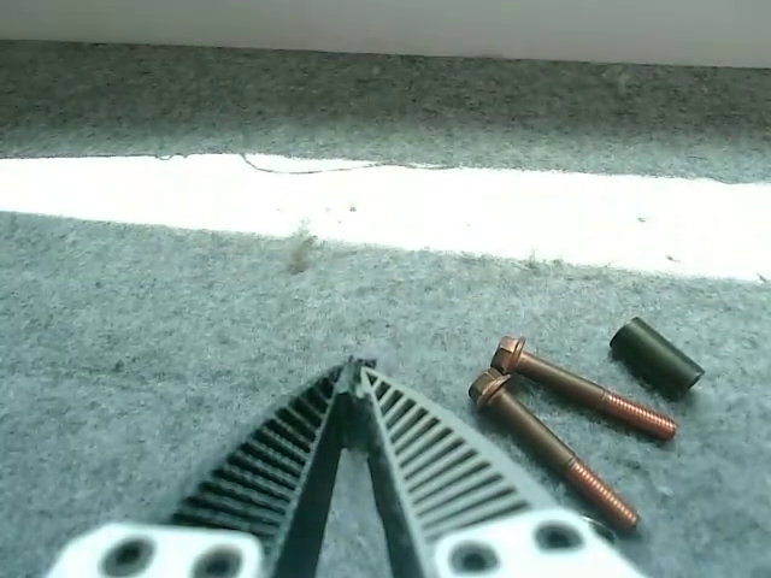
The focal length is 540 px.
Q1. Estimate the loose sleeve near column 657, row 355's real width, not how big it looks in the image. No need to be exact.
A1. 2 cm.

